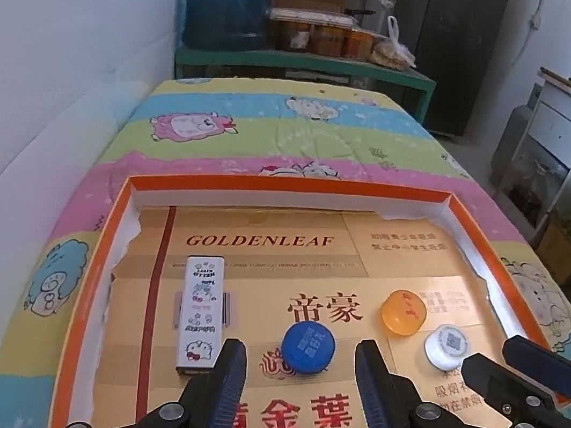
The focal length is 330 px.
Range to the blue cap (cm)?
18.0
Is the breadth of the blue cap smaller than 6 centimetres?
Yep
Camera distance of the small box near (200, 326) (cm)?
17.9
How far from the blue cap near (307, 344) is the small box near (200, 326) (cm)?
6.1
